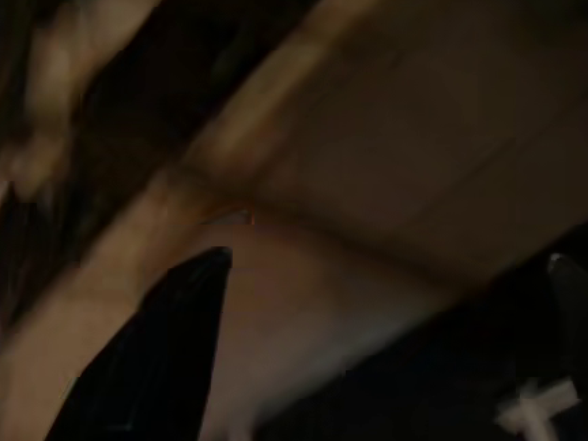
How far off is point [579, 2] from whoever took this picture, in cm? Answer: 76.1 centimeters, roughly.
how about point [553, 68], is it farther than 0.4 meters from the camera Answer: Yes.
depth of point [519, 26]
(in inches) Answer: 30.6 inches from the camera.
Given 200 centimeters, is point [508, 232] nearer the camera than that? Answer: Yes.
